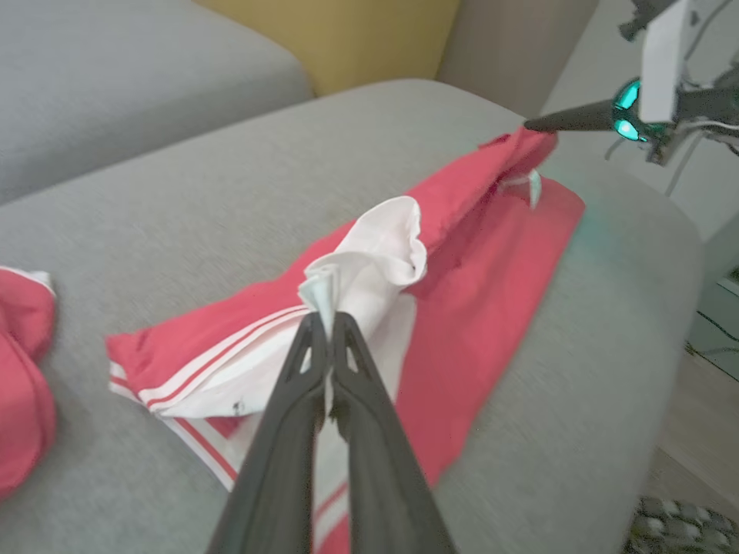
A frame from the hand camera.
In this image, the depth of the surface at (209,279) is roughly 9.6 in.
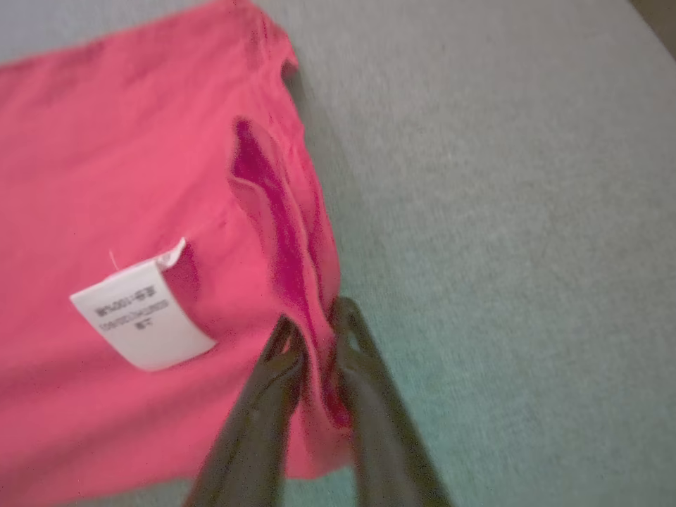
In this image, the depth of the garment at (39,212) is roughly 6.2 in.
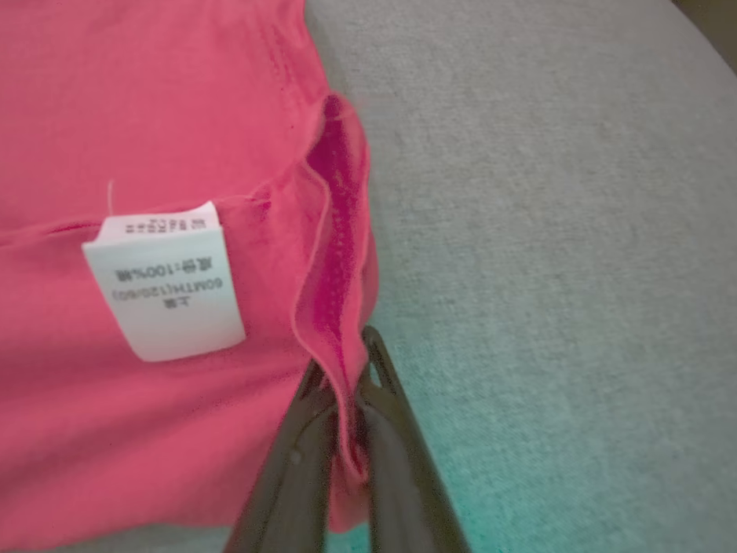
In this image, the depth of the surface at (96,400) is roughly 3.5 in.
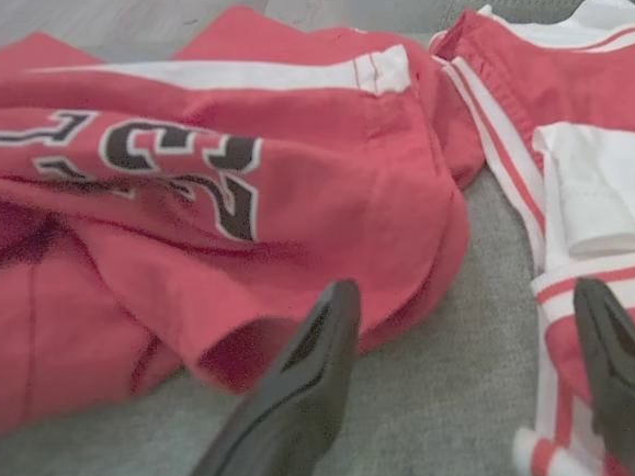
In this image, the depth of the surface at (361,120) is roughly 6.0 in.
